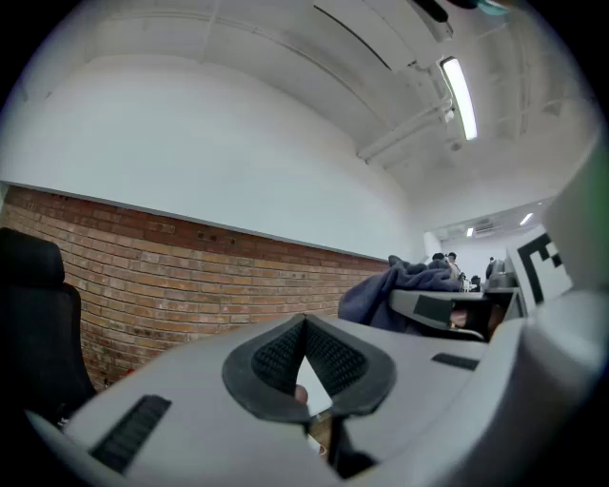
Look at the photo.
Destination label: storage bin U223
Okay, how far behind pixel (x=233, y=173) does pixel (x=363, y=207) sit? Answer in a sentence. How much farther pixel (x=363, y=207) is than pixel (x=233, y=173) from the camera: 74.8 cm.
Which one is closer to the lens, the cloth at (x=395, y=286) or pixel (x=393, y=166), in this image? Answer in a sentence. The cloth at (x=395, y=286) and pixel (x=393, y=166) differ in depth, and the closer of them is the cloth at (x=395, y=286).
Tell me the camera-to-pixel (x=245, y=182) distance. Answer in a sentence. Seen from the camera, pixel (x=245, y=182) lies at a depth of 80.5 cm.
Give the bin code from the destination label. U223
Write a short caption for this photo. Gripper's view of a brick-walled workspace
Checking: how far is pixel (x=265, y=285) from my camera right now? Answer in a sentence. From the lens, pixel (x=265, y=285) is about 91.3 cm away.
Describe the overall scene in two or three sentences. A wide-angle view shows a dark gripper with textured inner pads in front of pale grey surfaces in an indoor workspace. Behind it are a brick lower wall with a white wall above, a black chair on the left and dark blue fabric draped on the right. A lit ceiling fixture hangs overhead, and a further area with people or objects is visible in the background.
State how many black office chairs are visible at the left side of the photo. There is one black office chair on the left.
